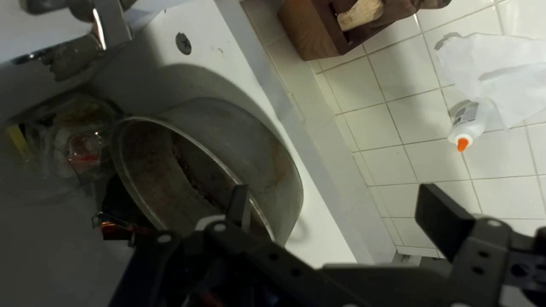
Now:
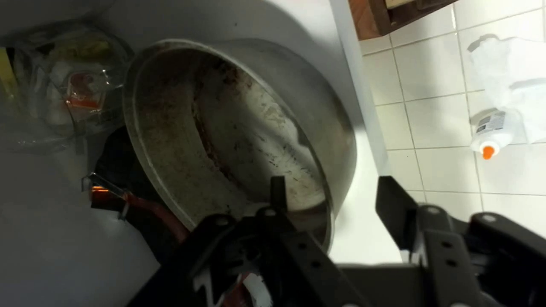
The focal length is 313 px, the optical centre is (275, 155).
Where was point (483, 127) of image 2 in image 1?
[459, 119]
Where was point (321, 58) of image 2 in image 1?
[257, 110]
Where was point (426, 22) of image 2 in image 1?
[392, 29]
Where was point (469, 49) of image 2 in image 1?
[436, 48]
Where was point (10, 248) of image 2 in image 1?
[40, 282]
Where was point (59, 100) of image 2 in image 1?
[64, 160]
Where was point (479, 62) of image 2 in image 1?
[445, 59]
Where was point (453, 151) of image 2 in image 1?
[439, 143]
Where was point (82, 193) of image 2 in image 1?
[94, 229]
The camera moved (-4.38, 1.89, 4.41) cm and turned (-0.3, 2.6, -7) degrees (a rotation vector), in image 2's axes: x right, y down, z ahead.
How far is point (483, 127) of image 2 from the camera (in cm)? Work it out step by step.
Same point in image 1: (459, 119)
Lens distortion: small
Without the rotation = (459, 119) rotated by (0.3, -2.6, 7) degrees = (443, 140)
Parallax in x = 443 − 483 = -40 px
Pixels from centre = 443 − 275 = 168 px
Depth = (focal length × move right − pixels from centre × move ahead) / parallax = (313 × (-4.38) − 168 × 4.41) / (-40) = (-1370.94 − 740.88) / (-40) = -2111.82 / (-40) = 52.8 cm
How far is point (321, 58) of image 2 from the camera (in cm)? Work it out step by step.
Same point in image 1: (257, 110)
Lens distortion: small
Without the rotation = (257, 110) rotated by (0.3, -2.6, 7) degrees = (248, 105)
Parallax in x = 248 − 321 = -73 px
Pixels from centre = 248 − 275 = -27 px
Depth = (focal length × move right − pixels from centre × move ahead) / parallax = (313 × (-4.38) − (-27) × 4.41) / (-73) = (-1370.94 − (-119.07)) / (-73) = -1251.87 / (-73) = 17.1 cm
